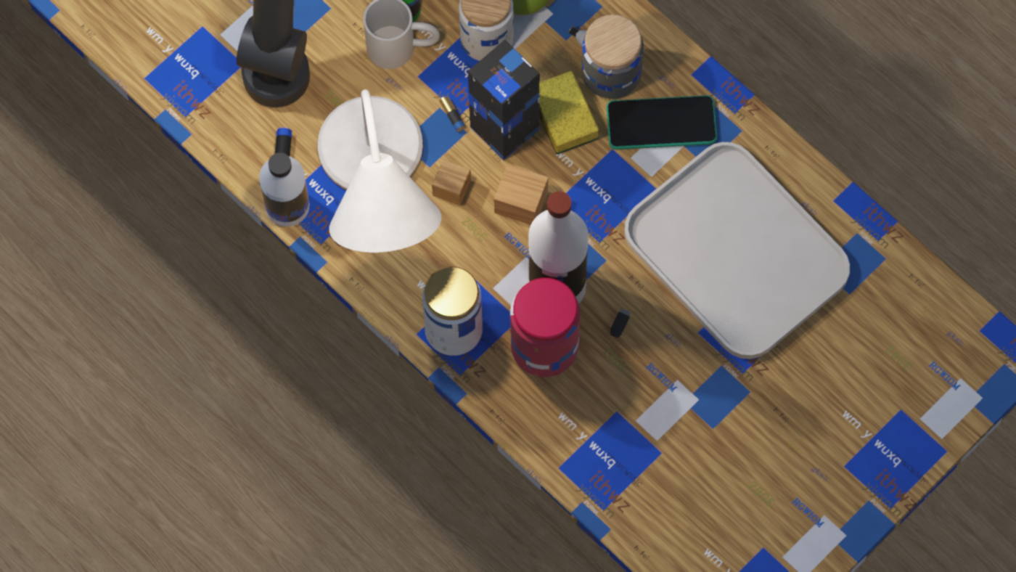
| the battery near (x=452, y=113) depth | 4.5 metres. |
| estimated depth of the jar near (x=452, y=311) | 4.3 metres. |
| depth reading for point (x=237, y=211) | 5.3 metres. |
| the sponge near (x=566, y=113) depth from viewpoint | 4.5 metres. |
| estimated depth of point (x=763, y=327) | 4.4 metres. |
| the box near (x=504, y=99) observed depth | 4.3 metres. |
